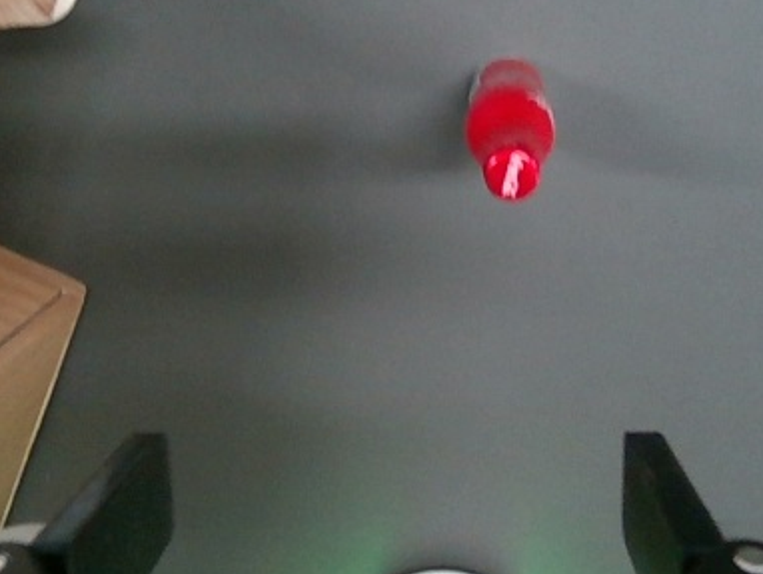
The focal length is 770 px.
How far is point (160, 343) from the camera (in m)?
0.643
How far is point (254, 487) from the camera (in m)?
0.687
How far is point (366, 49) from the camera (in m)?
0.549
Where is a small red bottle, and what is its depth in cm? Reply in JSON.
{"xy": [510, 127], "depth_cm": 40.8}
